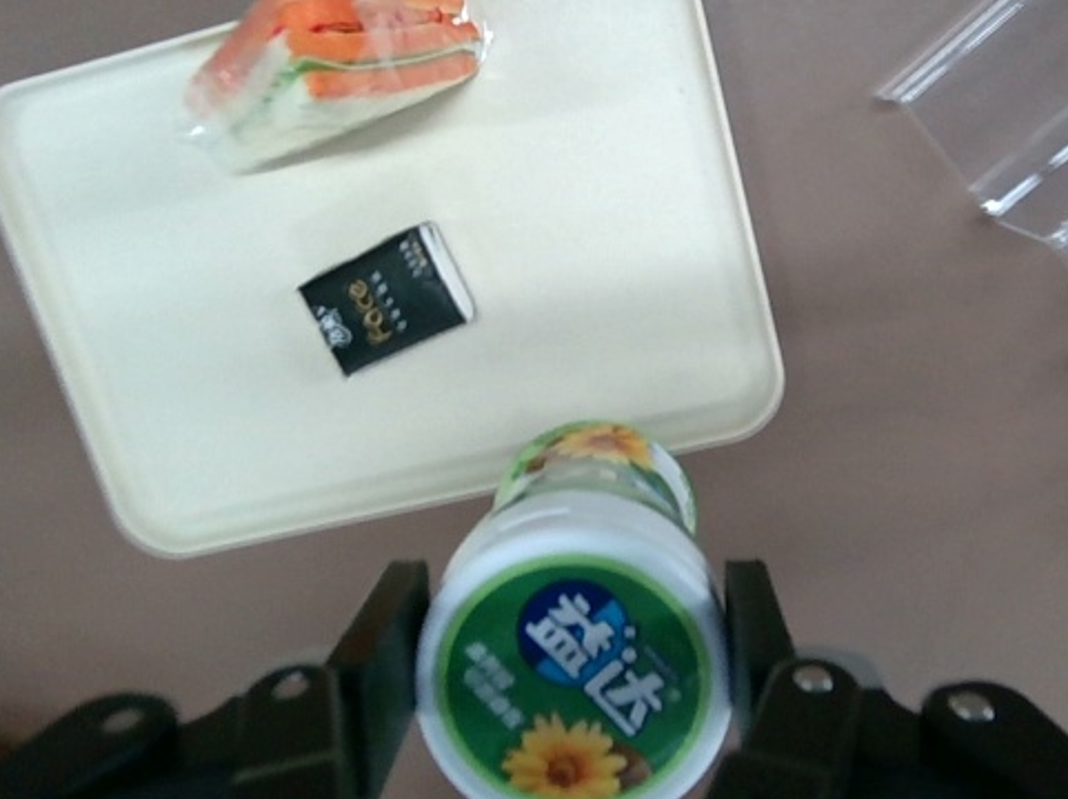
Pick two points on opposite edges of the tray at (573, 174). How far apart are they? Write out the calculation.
True span ≈ 38.4 cm
Edges: (49, 348), (733, 162)
Span in pixels = √((733 − 49)² + (348 − 162)²) = 709 px
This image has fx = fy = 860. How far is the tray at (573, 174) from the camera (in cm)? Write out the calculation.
Depth = focal length × true span / span in pixels = 860 × 38.4 / 709 = 46.6 cm
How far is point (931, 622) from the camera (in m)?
0.477
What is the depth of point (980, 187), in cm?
42.8
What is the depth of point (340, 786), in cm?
9.9
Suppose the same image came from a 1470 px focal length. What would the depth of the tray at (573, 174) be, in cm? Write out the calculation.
Depth = focal length × true span / span in pixels = 1470 × 38.4 / 709 = 79.6 cm
